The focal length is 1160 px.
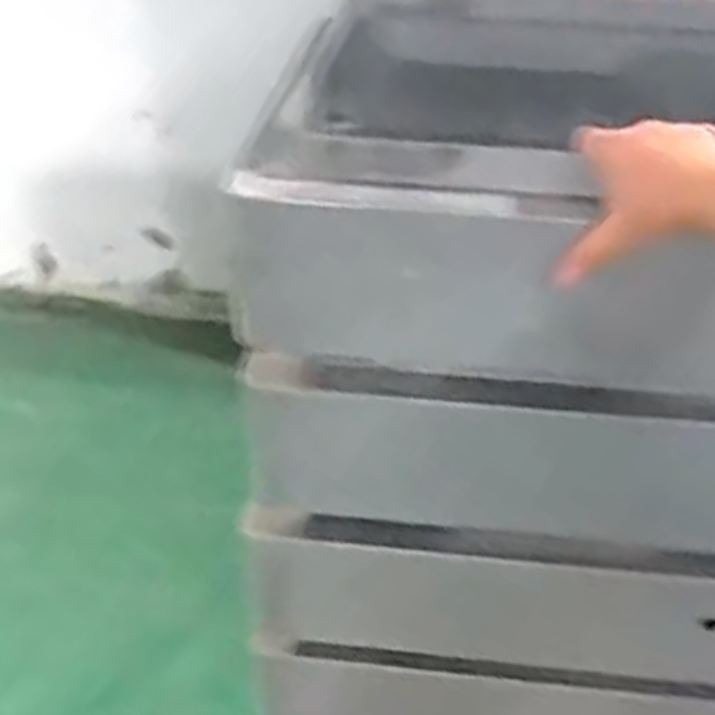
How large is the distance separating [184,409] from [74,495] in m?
0.238

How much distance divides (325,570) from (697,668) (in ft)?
0.923

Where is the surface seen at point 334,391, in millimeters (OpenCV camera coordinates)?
(-14, 22, 751)

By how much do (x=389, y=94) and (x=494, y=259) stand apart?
387 mm

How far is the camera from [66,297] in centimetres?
239.5

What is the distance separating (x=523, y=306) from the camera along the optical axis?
27.12 inches

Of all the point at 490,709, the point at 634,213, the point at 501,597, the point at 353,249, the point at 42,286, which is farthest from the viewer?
the point at 42,286

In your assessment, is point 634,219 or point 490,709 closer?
point 634,219

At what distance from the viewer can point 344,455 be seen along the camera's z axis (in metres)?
0.784

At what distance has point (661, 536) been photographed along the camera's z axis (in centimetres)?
77.6

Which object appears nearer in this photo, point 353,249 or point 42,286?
point 353,249

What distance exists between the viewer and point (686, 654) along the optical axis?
2.707 ft

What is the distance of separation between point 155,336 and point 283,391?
5.641 ft

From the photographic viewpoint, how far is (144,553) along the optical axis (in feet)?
5.404

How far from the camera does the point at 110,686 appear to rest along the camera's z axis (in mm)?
1567

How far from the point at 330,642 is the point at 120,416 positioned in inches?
47.23

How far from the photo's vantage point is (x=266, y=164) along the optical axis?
69.3 cm

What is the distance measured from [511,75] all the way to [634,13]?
0.401ft

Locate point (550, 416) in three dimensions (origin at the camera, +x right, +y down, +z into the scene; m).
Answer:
(0.124, 0.038, 0.737)

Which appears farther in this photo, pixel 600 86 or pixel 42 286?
pixel 42 286

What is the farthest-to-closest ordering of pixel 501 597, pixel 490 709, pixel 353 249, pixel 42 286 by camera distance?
pixel 42 286
pixel 490 709
pixel 501 597
pixel 353 249

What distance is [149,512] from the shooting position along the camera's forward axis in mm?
1698

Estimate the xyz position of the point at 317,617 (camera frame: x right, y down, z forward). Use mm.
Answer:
(-30, 196, 866)
